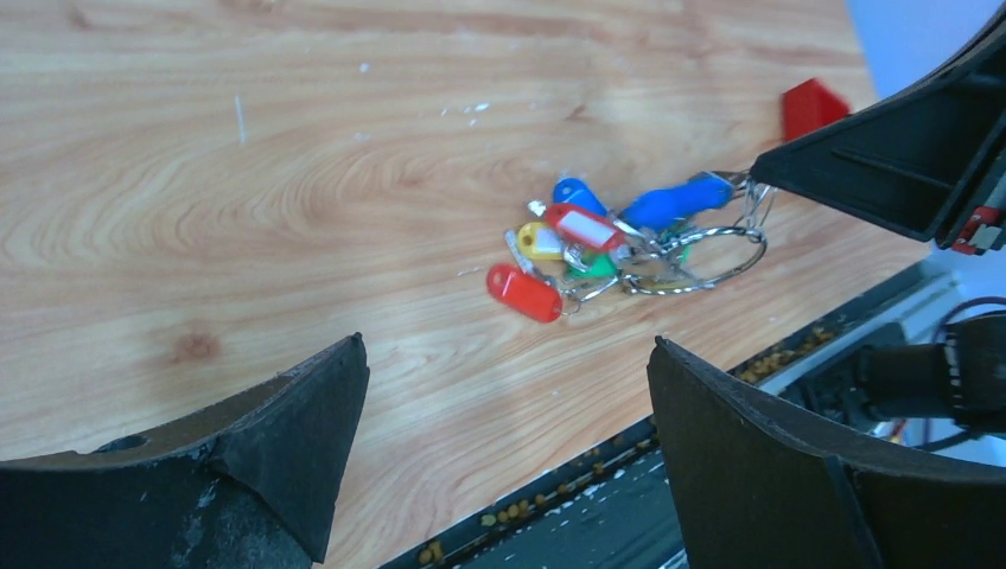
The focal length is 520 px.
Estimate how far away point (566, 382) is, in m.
0.298
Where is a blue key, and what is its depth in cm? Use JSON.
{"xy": [571, 192], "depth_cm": 30.5}
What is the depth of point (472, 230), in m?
0.284
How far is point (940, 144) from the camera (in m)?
0.209
